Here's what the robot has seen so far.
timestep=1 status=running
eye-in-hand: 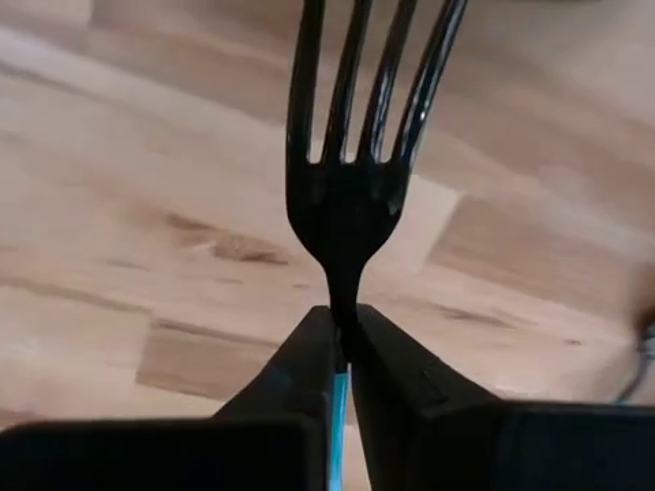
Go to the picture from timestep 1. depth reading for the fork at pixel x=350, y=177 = 97 millimeters
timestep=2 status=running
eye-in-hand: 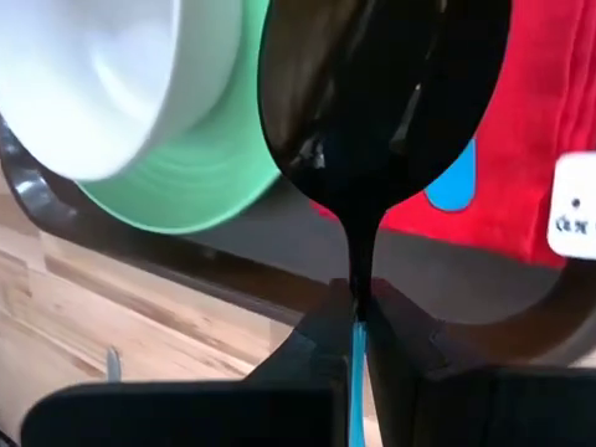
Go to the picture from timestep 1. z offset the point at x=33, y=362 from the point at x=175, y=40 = 44 millimeters
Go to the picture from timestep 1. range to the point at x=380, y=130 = 95 millimeters
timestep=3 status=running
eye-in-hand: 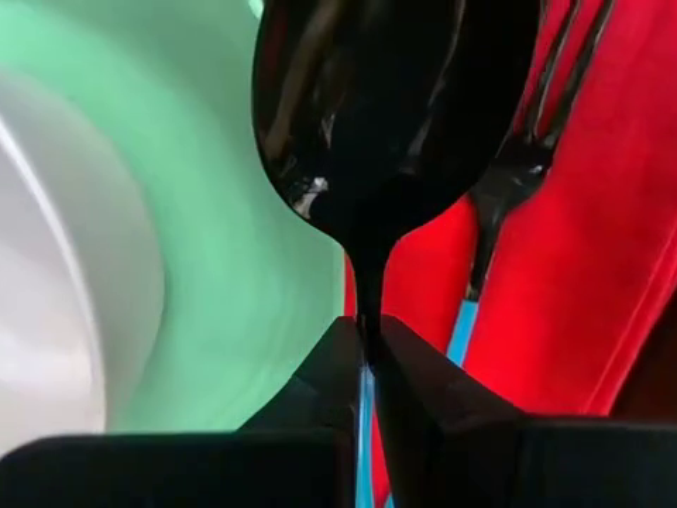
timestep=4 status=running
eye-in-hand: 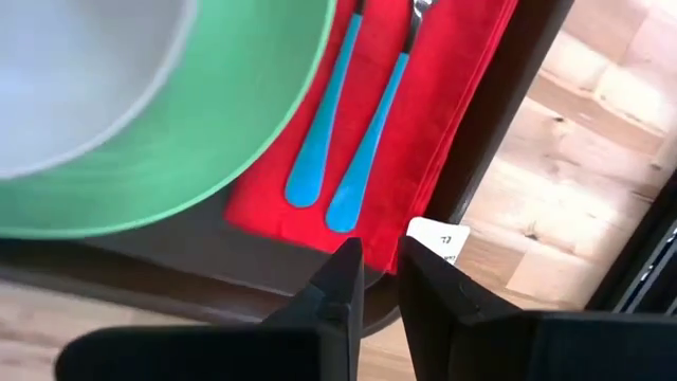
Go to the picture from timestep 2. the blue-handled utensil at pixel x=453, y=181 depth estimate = 171 millimeters
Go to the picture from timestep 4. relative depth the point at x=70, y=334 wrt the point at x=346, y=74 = 28 millimeters
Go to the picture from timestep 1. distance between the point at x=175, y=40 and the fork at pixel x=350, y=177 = 85 millimeters
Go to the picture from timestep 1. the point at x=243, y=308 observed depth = 188 millimeters
